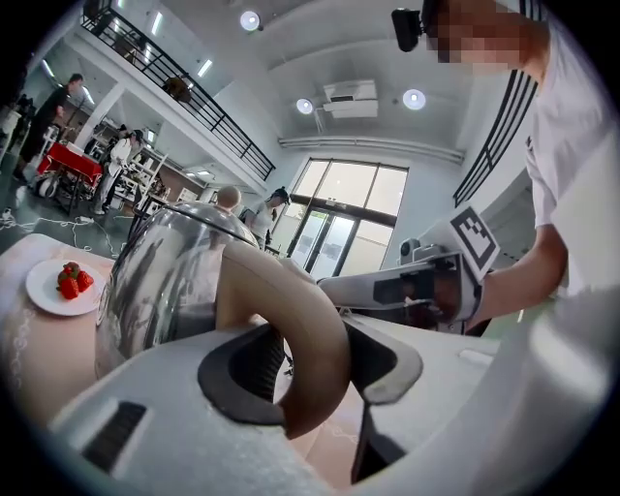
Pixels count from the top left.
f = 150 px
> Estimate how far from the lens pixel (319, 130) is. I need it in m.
4.197 m
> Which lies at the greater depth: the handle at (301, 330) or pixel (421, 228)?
pixel (421, 228)
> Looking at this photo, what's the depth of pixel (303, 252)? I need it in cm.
420.7 cm
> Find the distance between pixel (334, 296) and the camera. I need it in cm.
12.4 cm
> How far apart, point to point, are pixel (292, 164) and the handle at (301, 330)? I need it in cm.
564.3 cm
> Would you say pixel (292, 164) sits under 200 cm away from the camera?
no
